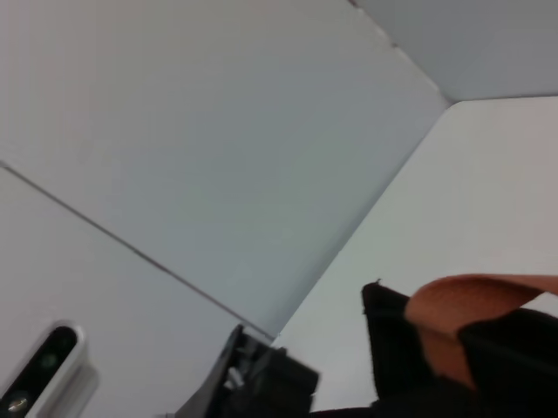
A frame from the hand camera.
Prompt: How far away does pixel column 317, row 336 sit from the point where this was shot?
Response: roughly 637 mm

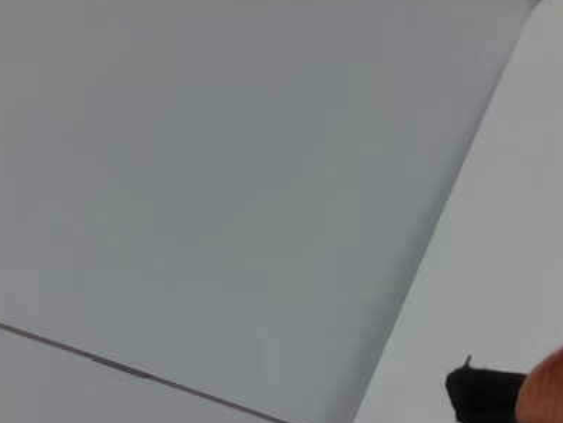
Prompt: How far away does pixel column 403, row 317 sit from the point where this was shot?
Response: roughly 724 mm

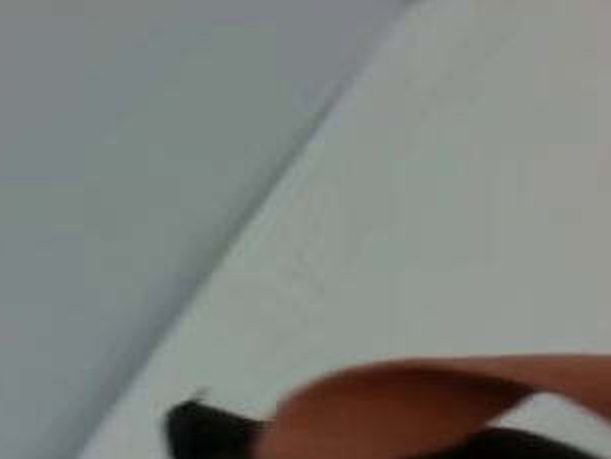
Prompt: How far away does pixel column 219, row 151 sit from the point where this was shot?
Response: roughly 743 mm

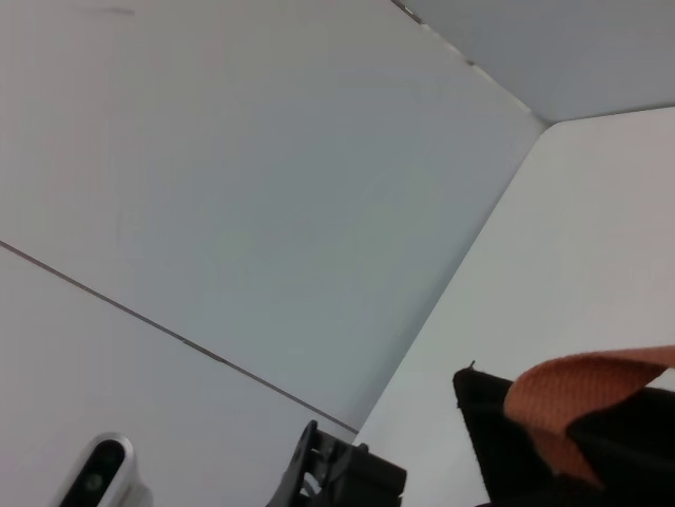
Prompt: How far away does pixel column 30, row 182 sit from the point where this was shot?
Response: roughly 594 mm

